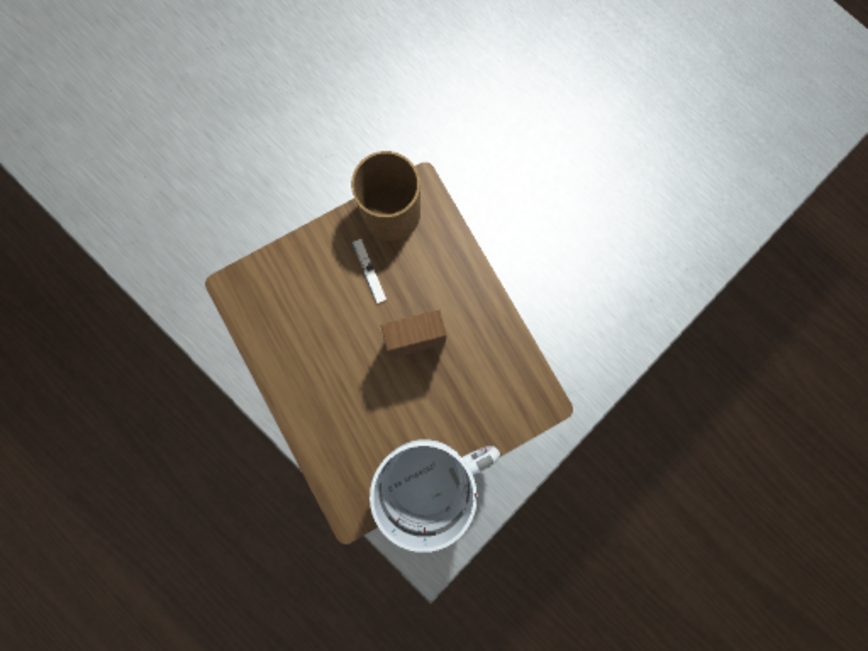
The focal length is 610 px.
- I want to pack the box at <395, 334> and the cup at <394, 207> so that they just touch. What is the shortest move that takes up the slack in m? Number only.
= 0.08
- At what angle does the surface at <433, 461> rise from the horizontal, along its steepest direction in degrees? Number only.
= 0
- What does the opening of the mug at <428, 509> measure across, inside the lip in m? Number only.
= 0.07
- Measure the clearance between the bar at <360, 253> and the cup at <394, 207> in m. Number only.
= 0.01
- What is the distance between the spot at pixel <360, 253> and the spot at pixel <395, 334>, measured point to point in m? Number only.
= 0.12
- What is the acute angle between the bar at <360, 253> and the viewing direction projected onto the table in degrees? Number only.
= 24
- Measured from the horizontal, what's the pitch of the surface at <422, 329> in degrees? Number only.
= 1
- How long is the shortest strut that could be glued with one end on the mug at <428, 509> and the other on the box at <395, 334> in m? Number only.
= 0.07
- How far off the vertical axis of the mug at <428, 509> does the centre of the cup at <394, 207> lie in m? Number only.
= 0.24
